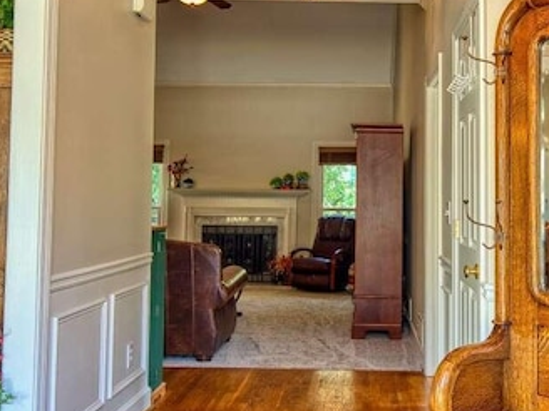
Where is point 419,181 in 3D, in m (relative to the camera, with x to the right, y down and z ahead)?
(1.24, -0.21, 5.70)

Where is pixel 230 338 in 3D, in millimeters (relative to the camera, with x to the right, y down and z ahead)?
(-366, 1131, 5978)

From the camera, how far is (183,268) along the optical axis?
17.4 ft

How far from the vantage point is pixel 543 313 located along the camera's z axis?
1758mm

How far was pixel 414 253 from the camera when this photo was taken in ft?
20.8

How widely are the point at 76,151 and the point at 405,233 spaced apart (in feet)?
15.8

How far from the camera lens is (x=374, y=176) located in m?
6.06

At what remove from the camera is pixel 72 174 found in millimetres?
3015

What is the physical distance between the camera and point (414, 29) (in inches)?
251

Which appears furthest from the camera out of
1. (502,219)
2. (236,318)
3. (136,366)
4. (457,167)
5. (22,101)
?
(236,318)

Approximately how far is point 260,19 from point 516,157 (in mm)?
7800

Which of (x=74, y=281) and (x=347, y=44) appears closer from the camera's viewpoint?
(x=74, y=281)

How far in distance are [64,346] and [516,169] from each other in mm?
2070

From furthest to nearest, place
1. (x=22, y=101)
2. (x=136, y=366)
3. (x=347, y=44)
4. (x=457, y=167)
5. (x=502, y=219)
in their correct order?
1. (x=347, y=44)
2. (x=136, y=366)
3. (x=457, y=167)
4. (x=22, y=101)
5. (x=502, y=219)

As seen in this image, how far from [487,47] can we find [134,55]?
2138 millimetres

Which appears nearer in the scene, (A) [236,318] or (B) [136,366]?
(B) [136,366]

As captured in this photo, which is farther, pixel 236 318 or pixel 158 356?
pixel 236 318

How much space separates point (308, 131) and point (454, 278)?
6538mm

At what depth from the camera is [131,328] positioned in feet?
12.6

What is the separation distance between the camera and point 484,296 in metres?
2.44

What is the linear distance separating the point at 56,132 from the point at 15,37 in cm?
40

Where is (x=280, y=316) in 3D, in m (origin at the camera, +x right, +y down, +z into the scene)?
(0.08, 1.14, 7.14)

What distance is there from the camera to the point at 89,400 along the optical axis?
3309 mm
